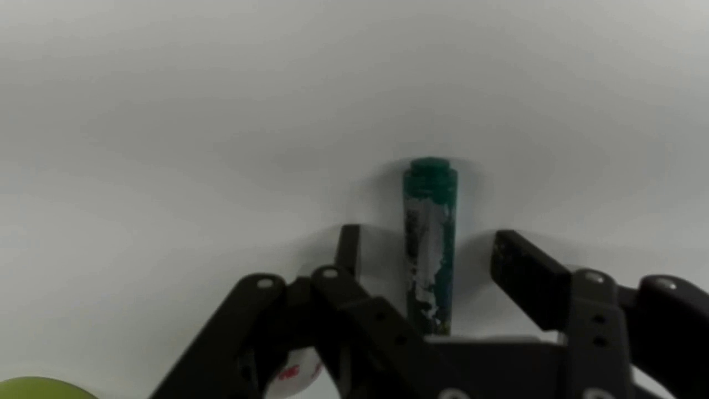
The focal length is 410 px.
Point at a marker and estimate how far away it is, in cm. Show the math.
Location: (430, 244)
Edge pixels: (405, 246), (454, 246)
Size in pixels = 454 - 405 = 49 px
Physical size ≈ 1.8 cm
Depth = focal length · physical size / size in pixels = 410 · 1.8 / 49 = 15.1 cm
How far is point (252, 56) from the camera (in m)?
0.145
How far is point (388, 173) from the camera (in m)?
0.157
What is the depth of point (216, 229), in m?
0.166
